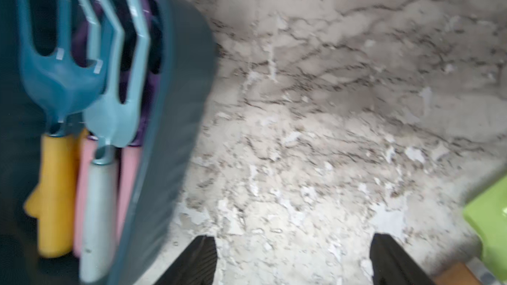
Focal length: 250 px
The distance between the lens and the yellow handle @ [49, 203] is 19.0 centimetres.
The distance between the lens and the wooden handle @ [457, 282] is 14.6 centimetres.
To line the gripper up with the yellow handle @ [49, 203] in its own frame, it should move 18.3 centimetres left and 5.7 centimetres down.
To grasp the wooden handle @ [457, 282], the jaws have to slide right.
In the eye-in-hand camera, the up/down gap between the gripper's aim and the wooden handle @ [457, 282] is 6.2 centimetres down.
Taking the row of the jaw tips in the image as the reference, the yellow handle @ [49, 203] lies above it.
